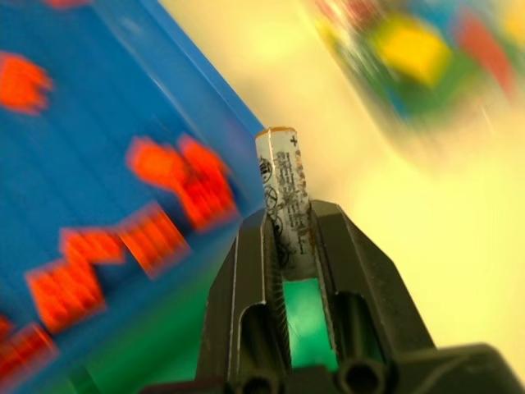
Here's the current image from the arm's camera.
[request] Looking at this photo, what's the depth of the small orange block at <25, 82>?
[A] 206mm
[B] 145mm
[C] 414mm
[D] 292mm
[reply] [A]
[request] How wide is the silver-grey battery at <289, 208> where the fingers would close on it? In millimetres, please.
[reply] 13mm.
[request] real length of the silver-grey battery at <289, 208>?
[A] 10mm
[B] 45mm
[C] 22mm
[D] 93mm
[reply] [B]
[request] The silver-grey battery at <289, 208> from the small orange block at <25, 82>, distance?
[A] 134mm
[B] 85mm
[C] 210mm
[D] 55mm
[reply] [C]
